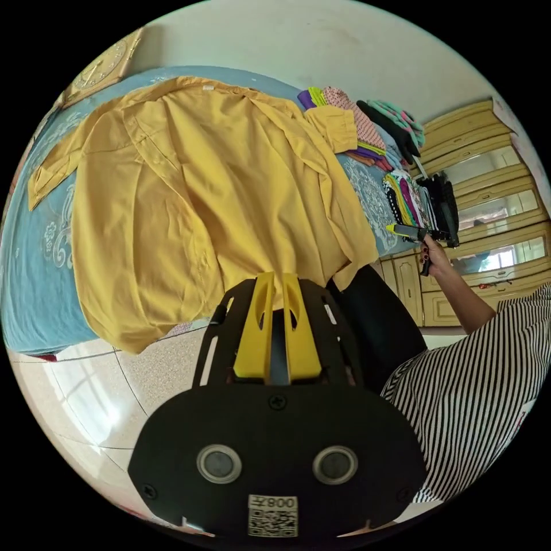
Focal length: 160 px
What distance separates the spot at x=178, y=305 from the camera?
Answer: 22.7 centimeters
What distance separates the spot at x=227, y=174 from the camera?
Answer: 25.9 centimeters
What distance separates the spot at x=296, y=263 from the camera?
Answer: 33.2 centimeters
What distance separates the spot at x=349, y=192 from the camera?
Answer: 43.5 centimeters
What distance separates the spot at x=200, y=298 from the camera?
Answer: 24.3 centimeters
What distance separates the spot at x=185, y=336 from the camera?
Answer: 69.3 centimeters
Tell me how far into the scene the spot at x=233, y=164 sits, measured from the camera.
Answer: 29.4 centimeters
